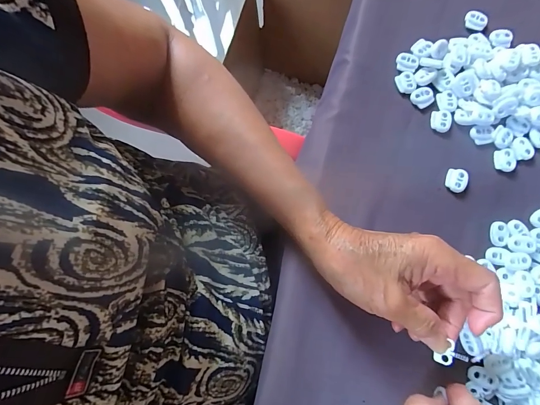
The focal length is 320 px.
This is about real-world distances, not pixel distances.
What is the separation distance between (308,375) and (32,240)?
22.1 centimetres

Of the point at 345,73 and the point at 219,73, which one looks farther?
the point at 345,73

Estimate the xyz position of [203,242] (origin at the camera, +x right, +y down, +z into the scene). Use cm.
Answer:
(-5.6, 3.5, 27.8)

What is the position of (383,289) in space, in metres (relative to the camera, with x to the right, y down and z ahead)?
(0.076, 0.058, 0.206)

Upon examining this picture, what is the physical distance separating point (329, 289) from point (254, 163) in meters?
0.124

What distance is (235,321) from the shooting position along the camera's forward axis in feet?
0.887

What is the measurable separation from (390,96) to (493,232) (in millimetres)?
161

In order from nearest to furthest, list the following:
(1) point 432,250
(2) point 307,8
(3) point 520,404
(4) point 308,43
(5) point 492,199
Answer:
(1) point 432,250, (3) point 520,404, (5) point 492,199, (2) point 307,8, (4) point 308,43

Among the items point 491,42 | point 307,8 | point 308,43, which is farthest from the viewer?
point 308,43

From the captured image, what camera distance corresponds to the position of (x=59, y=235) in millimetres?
165

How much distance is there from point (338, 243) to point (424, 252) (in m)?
0.057

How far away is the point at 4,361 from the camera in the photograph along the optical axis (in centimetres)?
14.8

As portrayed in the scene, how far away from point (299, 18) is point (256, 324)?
0.664 meters

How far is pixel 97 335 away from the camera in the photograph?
0.598 feet

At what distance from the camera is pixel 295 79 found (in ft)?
2.895

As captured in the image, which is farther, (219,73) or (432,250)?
(219,73)

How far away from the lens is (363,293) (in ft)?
0.693

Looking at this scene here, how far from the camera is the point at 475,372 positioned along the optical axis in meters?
0.246

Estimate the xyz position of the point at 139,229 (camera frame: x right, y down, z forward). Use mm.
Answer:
(-82, 18, 208)

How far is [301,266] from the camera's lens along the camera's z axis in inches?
10.92

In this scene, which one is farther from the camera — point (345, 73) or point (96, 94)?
point (345, 73)

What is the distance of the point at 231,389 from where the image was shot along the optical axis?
0.873 feet

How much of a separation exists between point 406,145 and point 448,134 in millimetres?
43
